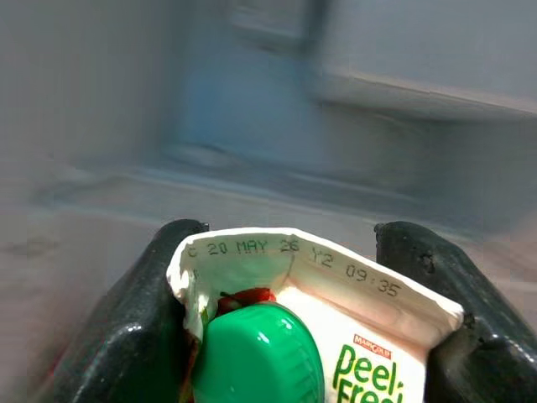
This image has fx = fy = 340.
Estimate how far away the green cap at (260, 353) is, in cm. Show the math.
Actual size ~ 2.2 cm
Endpoints: (200, 353), (318, 353)
Size in pixels = 318 - 200 = 118 px
Distance from the camera = focal length * actual size / size in pixels = 340 * 2.2 / 118 = 6.3 cm
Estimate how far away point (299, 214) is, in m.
0.320
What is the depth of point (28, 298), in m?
0.225
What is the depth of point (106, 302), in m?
0.060
